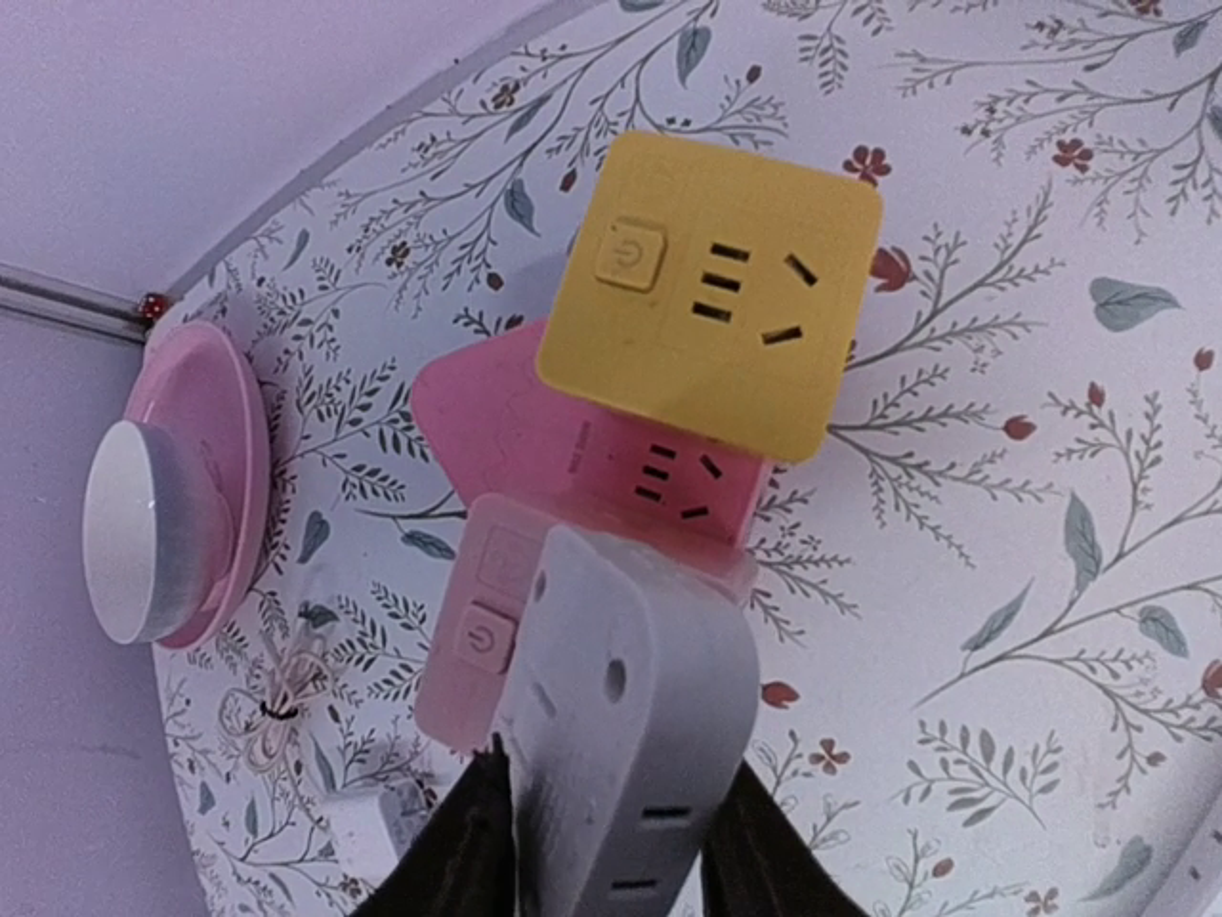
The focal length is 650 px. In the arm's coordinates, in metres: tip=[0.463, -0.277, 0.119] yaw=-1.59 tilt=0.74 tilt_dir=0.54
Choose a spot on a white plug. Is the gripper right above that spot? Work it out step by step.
White plug: at (625, 715)
Going straight down, the gripper lands at: (607, 779)
Error right in the image ≈ 0.014 m
Error up in the image ≈ 0.017 m
Image right, in the arm's axes = (cos(yaw), sin(yaw)) = (cos(-1.59), sin(-1.59)) = (-0.019, -1.000)
Image up, in the arm's axes = (-sin(yaw), cos(yaw)) = (1.000, -0.019)
Move = error right × image right + error up × image up = 0.014 × (-0.019, -1.000) + 0.017 × (1.000, -0.019) = (0.017, -0.014) m
Goal = tip + move = (0.463, -0.277) + (0.017, -0.014) = (0.480, -0.291) m
Distance to move = √(0.017² + (-0.014)²) = 0.022 m
Lined up (within 0.02 m)? 0.022 ≥ 0.02, so no
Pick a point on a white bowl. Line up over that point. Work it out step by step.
White bowl: at (159, 524)
Going straight down, the gripper lands at: (607, 779)
Error right in the image ≈ -0.257 m
Error up in the image ≈ 0.045 m
Image right, in the arm's axes = (cos(yaw), sin(yaw)) = (cos(-1.59), sin(-1.59)) = (-0.019, -1.000)
Image up, in the arm's axes = (-sin(yaw), cos(yaw)) = (1.000, -0.019)
Move = error right × image right + error up × image up = -0.257 × (-0.019, -1.000) + 0.045 × (1.000, -0.019) = (0.050, 0.256) m
Goal = tip + move = (0.463, -0.277) + (0.050, 0.256) = (0.513, -0.021) m
Distance to move = √(0.050² + 0.256²) = 0.261 m
Lined up to begin with (within 0.02 m)? 0.261 ≥ 0.02, so no
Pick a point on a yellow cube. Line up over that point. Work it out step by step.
Yellow cube: at (707, 310)
Going straight down, the gripper lands at: (607, 779)
Error right in the image ≈ 0.011 m
Error up in the image ≈ 0.082 m
Image right, in the arm's axes = (cos(yaw), sin(yaw)) = (cos(-1.59), sin(-1.59)) = (-0.019, -1.000)
Image up, in the arm's axes = (-sin(yaw), cos(yaw)) = (1.000, -0.019)
Move = error right × image right + error up × image up = 0.011 × (-0.019, -1.000) + 0.082 × (1.000, -0.019) = (0.082, -0.013) m
Goal = tip + move = (0.463, -0.277) + (0.082, -0.013) = (0.545, -0.290) m
Distance to move = √(0.082² + (-0.013)²) = 0.083 m
Lined up to begin with (within 0.02 m)? 0.083 ≥ 0.02, so no
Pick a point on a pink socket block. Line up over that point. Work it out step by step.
Pink socket block: at (506, 434)
Going straight down, the gripper lands at: (607, 779)
Error right in the image ≈ -0.047 m
Error up in the image ≈ 0.066 m
Image right, in the arm's axes = (cos(yaw), sin(yaw)) = (cos(-1.59), sin(-1.59)) = (-0.019, -1.000)
Image up, in the arm's axes = (-sin(yaw), cos(yaw)) = (1.000, -0.019)
Move = error right × image right + error up × image up = -0.047 × (-0.019, -1.000) + 0.066 × (1.000, -0.019) = (0.067, 0.046) m
Goal = tip + move = (0.463, -0.277) + (0.067, 0.046) = (0.530, -0.231) m
Distance to move = √(0.067² + 0.046²) = 0.081 m
Lined up to begin with (within 0.02 m)? 0.081 ≥ 0.02, so no
